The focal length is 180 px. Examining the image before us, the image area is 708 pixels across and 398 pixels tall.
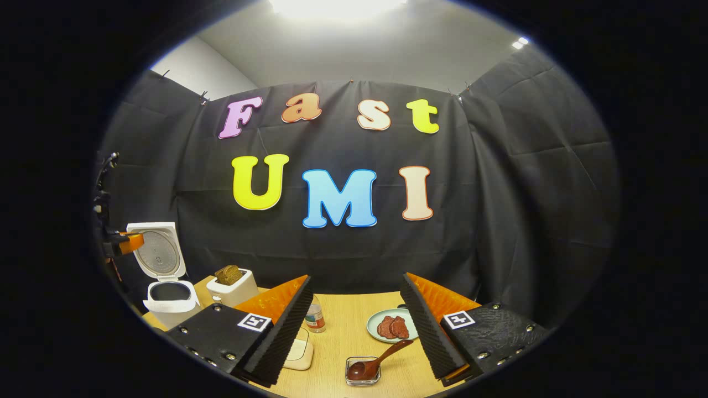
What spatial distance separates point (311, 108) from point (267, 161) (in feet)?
1.367

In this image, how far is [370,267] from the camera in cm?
81.6

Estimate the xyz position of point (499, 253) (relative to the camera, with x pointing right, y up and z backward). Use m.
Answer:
(0.706, -0.287, -0.632)

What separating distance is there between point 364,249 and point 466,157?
0.813 meters

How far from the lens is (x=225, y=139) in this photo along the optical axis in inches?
29.16

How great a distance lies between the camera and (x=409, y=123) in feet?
2.935

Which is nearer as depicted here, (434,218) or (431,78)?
(434,218)

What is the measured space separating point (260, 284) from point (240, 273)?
0.316 meters

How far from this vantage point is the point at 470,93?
78.6cm

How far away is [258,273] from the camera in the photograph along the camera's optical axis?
0.767 m

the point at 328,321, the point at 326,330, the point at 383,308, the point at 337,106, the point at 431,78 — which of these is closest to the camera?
the point at 326,330

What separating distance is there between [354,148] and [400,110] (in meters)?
0.415

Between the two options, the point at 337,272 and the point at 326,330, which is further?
the point at 337,272

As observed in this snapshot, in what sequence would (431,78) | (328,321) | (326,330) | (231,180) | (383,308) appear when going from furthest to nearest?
(431,78)
(231,180)
(383,308)
(328,321)
(326,330)

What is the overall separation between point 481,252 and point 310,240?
2.940 ft

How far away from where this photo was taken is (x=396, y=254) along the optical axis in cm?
82.5

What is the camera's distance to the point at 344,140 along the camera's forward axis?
2.799 ft

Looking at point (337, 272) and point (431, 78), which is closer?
point (337, 272)

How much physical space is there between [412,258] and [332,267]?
1.306 feet

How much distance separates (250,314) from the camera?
0.065 meters

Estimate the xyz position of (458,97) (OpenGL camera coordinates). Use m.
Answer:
(0.747, 0.876, -0.919)

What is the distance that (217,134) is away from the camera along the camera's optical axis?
0.722 metres

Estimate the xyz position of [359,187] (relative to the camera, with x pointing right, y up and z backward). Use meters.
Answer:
(0.017, 0.082, -0.844)
